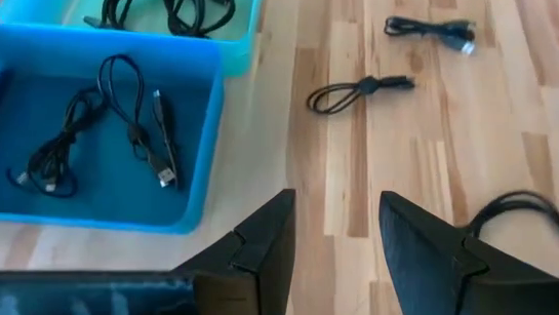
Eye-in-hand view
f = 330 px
> How far does the hand have to reach forward to get level with the blue bin near [39, 60]?
a) 0.171 metres
b) 0.431 metres
c) 0.272 metres
c)
> How far to the side of the end effector does the blue bin near [39, 60] lie?
a) 0.304 metres to the right
b) 0.304 metres to the left
b)
> How far vertically does the blue bin near [39, 60] sit from the gripper's forward line, in the gripper's own frame?
a) 0.030 metres down
b) 0.030 metres up
b)
